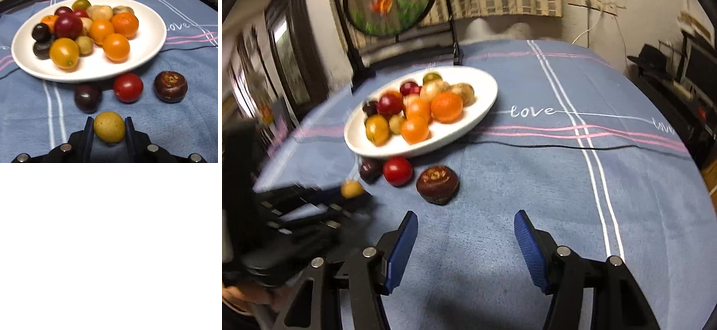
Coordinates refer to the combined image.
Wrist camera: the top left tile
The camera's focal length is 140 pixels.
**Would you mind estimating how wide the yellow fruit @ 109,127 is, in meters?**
0.025 m.

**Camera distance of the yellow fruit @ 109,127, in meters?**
0.106 m.

